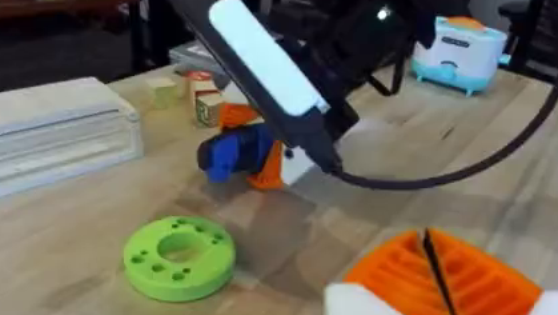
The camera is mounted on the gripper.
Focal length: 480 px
Q1. Can you tell how far the white box is from the camera?
A) 228 millimeters
B) 469 millimeters
C) 966 millimeters
A1. B) 469 millimeters

Q2. Quick one: is the disc under 200 millimeters wide?
A) No
B) Yes
A2. B) Yes

Q3. How far into the scene is the screwdriver, counting from the camera?
A) 470 millimeters
B) 702 millimeters
A3. A) 470 millimeters

Q4. For this image, determine the depth of the disc.
A) 596 millimeters
B) 869 millimeters
C) 1268 millimeters
D) 409 millimeters
A4. D) 409 millimeters

